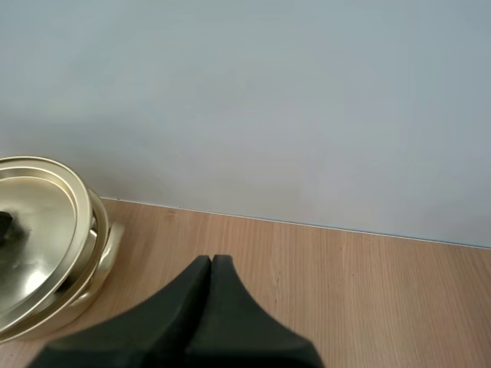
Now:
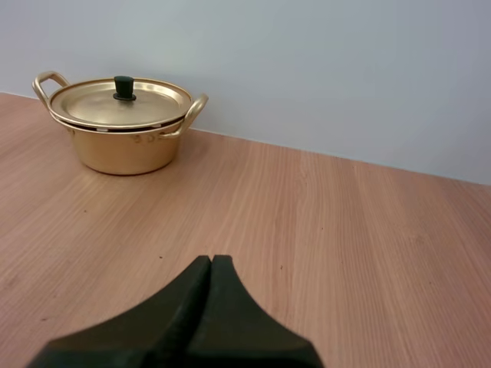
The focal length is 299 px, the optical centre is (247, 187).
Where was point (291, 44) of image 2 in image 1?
[236, 121]
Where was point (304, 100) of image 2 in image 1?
[269, 177]
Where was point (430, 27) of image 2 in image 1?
[464, 99]
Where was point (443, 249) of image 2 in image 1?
out of view
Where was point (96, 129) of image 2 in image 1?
out of view
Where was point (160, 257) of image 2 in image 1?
out of view
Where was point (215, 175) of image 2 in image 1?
hidden
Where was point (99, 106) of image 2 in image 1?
out of view
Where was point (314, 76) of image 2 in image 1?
[279, 154]
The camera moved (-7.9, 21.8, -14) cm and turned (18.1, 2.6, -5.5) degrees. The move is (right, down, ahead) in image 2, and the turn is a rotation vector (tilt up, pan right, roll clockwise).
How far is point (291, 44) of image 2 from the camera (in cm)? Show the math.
Same point in image 1: (236, 121)
Lens distortion: small
Corrected for the turn = (236, 121) rotated by (-18.1, -2.6, 5.5) degrees = (224, 215)
Parallax in y = 215 - 44 = 171 px
Pixels from centre = 215 - 187 = 28 px
Depth = (focal length * move down - pixels from centre * move ahead) / parallax = (299 * 21.8 - 28 * (-14)) / 171 = (6518.2 - (-392)) / 171 = 6910.2 / 171 = 40.4 cm
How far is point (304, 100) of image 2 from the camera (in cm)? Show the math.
Same point in image 1: (269, 177)
Lens distortion: small
Corrected for the turn = (269, 177) rotated by (-18.1, -2.6, 5.5) degrees = (252, 275)
Parallax in y = 275 - 100 = 175 px
Pixels from centre = 275 - 187 = 88 px
Depth = (focal length * move down - pixels from centre * move ahead) / parallax = (299 * 21.8 - 88 * (-14)) / 175 = (6518.2 - (-1232)) / 175 = 7750.2 / 175 = 44.3 cm
